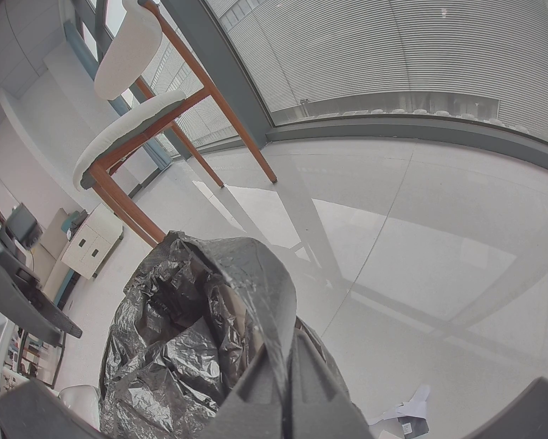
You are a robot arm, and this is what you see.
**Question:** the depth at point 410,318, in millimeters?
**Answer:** 223 mm from the camera.

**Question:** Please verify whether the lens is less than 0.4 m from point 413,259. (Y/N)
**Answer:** Y

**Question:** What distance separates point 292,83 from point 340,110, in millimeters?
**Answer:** Around 267 mm, point to point.

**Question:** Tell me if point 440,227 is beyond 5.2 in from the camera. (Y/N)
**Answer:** Y

